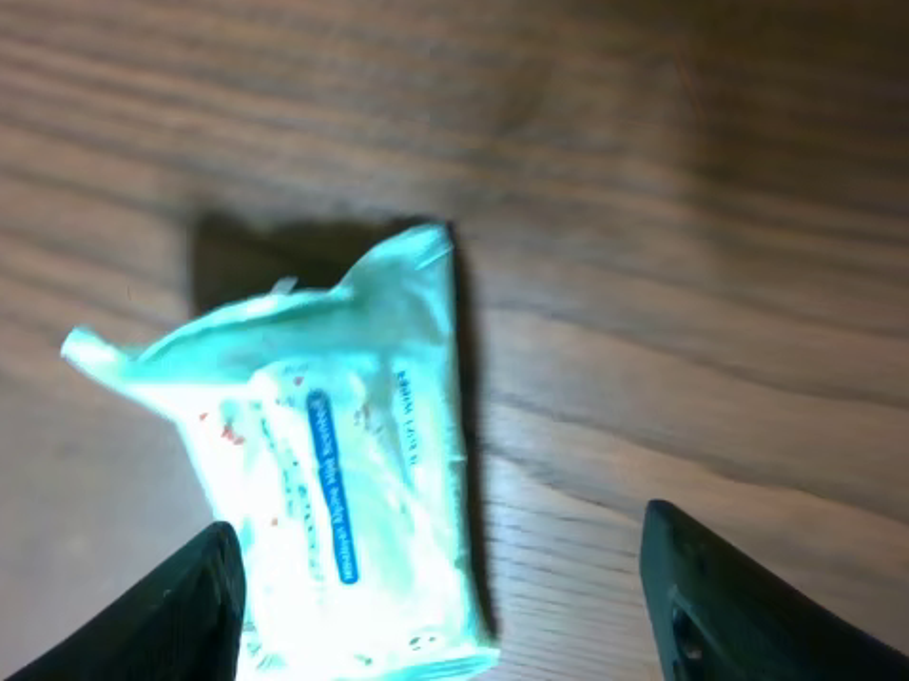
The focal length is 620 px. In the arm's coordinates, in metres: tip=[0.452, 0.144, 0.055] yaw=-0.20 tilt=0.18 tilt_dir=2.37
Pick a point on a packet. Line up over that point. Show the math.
Packet: pixel (301, 383)
Where the gripper would land: (458, 417)
Error right in the image ≈ -0.032 m
Error up in the image ≈ 0.013 m
Image right, in the arm's axes = (cos(yaw), sin(yaw)) = (cos(-0.20), sin(-0.20)) = (0.980, -0.199)
Image up, in the arm's axes = (-sin(yaw), cos(yaw)) = (0.199, 0.980)
Move = error right · image right + error up · image up = -0.032 · (0.980, -0.199) + 0.013 · (0.199, 0.980) = (-0.029, 0.019) m
Goal = tip + move = (0.452, 0.144) + (-0.029, 0.019) = (0.423, 0.163) m
Length of the move = √((-0.029)² + 0.019²) = 0.035 m
Lined up before the move (within 0.02 m)? 0.035 ≥ 0.02, so no
